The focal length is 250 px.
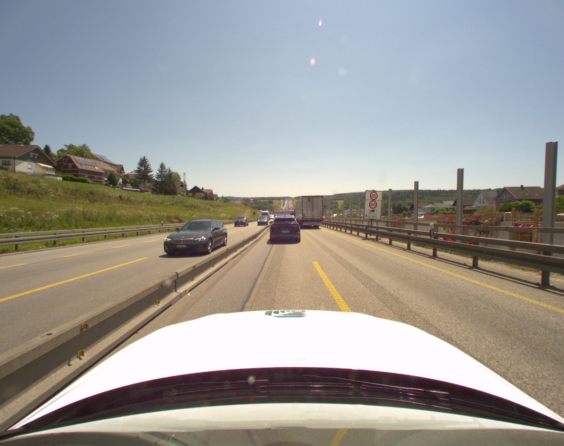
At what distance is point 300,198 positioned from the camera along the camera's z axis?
32732 mm

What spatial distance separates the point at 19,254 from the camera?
1162cm

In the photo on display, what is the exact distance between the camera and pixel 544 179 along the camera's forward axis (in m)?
9.69

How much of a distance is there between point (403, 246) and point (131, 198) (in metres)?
75.4

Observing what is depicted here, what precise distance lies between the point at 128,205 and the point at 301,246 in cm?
6544

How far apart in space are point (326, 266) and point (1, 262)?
11958 millimetres

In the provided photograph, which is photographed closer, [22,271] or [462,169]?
[22,271]

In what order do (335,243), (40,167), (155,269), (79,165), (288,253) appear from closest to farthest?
(155,269), (288,253), (335,243), (40,167), (79,165)

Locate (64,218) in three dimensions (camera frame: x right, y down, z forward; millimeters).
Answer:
(-17455, -396, 20095)

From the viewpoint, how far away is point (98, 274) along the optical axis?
701 cm

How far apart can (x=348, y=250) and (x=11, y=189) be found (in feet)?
151

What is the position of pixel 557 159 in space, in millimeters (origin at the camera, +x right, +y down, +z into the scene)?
(10555, -2397, 9513)

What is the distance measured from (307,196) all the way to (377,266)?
23.1 m

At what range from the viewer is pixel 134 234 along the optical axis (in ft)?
71.0

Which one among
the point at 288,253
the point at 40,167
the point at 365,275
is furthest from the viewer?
the point at 40,167

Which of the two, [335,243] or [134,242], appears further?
[134,242]

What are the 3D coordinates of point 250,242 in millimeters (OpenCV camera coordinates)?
(-1708, 1051, 13601)

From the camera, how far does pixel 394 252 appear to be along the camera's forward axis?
1055 centimetres

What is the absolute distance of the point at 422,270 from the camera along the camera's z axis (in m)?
7.04

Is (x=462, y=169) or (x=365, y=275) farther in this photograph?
(x=462, y=169)

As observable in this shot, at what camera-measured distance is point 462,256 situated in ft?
30.3

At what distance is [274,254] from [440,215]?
4751cm

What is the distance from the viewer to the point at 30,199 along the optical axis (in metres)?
35.1
